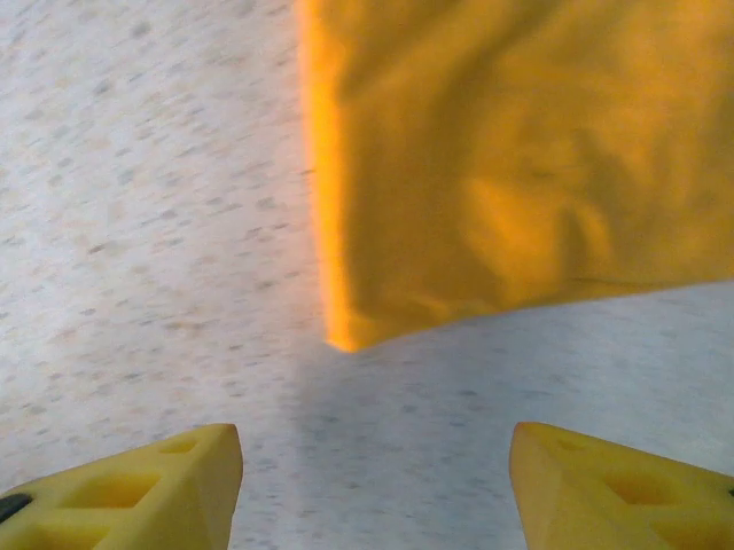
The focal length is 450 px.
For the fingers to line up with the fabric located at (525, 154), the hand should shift 68 mm right.
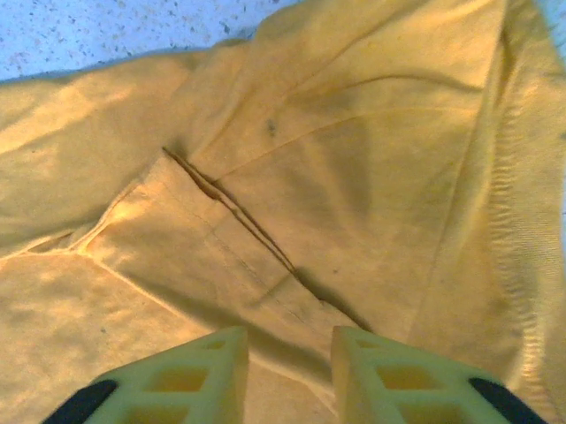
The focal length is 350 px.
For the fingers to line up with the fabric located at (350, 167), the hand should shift 29 mm right.
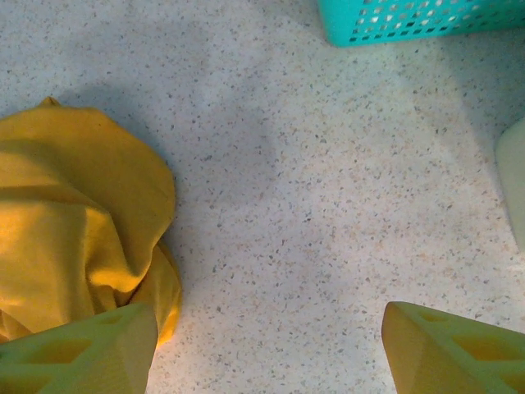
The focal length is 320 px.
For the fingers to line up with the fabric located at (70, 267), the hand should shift 113 mm left.
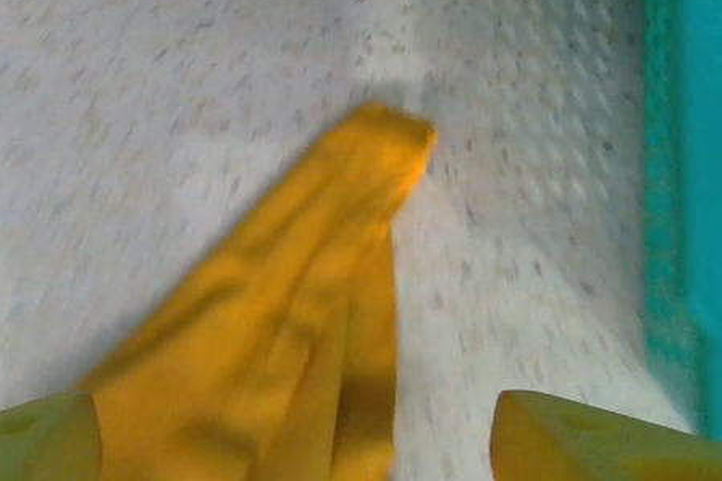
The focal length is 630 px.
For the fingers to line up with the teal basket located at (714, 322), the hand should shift 73 mm right.
